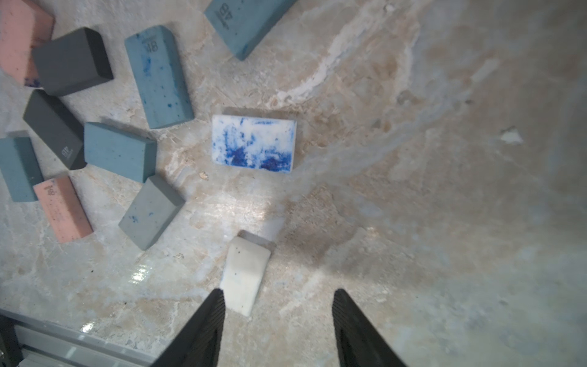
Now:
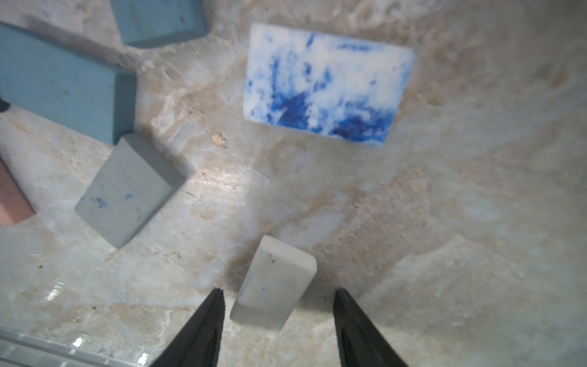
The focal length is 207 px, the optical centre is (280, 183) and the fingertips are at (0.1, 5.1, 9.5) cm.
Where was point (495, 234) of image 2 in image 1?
[384, 225]
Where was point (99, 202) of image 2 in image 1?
[133, 219]
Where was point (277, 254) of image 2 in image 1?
[241, 248]
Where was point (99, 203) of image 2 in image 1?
[133, 219]
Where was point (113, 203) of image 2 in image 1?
[141, 218]
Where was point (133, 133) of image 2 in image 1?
[154, 175]
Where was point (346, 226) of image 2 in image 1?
[287, 227]
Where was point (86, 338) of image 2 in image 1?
[118, 331]
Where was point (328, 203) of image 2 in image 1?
[273, 211]
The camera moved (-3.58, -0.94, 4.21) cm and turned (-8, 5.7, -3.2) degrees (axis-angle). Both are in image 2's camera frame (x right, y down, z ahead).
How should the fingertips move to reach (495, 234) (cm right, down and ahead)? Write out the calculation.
Match in image 1: (384, 225)
Lens distortion: small
With the camera's turn undone = (384, 225) rotated by (8, -5.7, 3.2) degrees = (356, 199)
Shift in x = 356 - 495 = -139 px
Pixels from centre = 356 - 280 = 76 px
Depth = (focal length * move right - pixels from centre * move ahead) / shift = (207 * (-3.58) - 76 * 4.21) / (-139) = (-741.06 - 319.96) / (-139) = -1061.02 / (-139) = 7.6 cm
Right of the camera: about 8.0 cm
Down from the camera: about 1.7 cm
From the fingertips = (right, down, depth) - fingertips = (8.0, 1.7, 7.6) - (0.1, 5.1, 9.5) = (7.9, -3.4, -1.9) cm
Between the fingers? no
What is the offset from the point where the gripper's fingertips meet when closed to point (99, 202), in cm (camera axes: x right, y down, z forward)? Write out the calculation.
Match in image 1: (133, 219)
Lens distortion: small, but non-square pixels can throw off triangulation
Estimated depth: about 8.4 cm
Right of the camera = (x - centre x) * depth / focal length = (99 - 280) * 8.4 / 207 = -7.3 cm
Down from the camera = (y - centre y) * depth / focal length = (202 - 183) * 8.4 / 207 = 0.8 cm
From the fingertips = (right, down, depth) - fingertips = (-7.3, 0.8, 8.4) - (0.1, 5.1, 9.5) = (-7.4, -4.3, -1.1) cm
Between the fingers? no
